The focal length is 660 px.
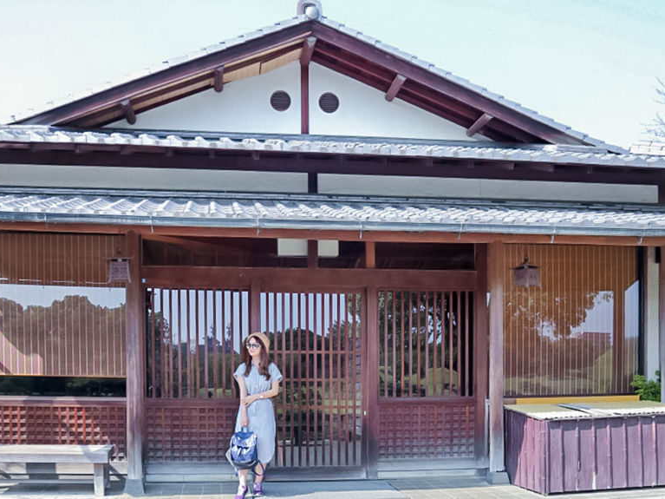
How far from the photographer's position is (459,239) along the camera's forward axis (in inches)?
282

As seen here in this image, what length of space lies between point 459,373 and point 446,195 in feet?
7.43

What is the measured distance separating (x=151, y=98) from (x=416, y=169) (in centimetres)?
347

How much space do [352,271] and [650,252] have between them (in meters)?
4.04

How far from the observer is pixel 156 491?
289 inches

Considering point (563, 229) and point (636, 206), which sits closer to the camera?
point (563, 229)

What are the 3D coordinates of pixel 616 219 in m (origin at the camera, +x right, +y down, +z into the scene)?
(3.31, -0.35, 7.56)

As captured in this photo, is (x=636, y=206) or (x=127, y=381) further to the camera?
(x=636, y=206)

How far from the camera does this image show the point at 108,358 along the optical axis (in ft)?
25.4

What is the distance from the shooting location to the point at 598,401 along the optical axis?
839 centimetres

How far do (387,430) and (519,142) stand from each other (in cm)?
421

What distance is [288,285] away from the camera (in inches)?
309

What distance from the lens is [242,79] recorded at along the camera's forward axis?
8588mm

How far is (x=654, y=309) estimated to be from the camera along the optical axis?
337 inches

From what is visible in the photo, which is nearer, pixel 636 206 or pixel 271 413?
pixel 271 413

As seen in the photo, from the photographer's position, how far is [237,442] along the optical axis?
6954mm

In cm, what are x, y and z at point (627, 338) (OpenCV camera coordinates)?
(391, 117, 860)

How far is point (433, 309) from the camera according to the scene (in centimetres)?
809

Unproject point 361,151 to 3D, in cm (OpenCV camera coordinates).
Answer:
(33, -114, 760)

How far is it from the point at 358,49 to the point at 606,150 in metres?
3.52

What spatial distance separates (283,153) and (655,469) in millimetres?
5653
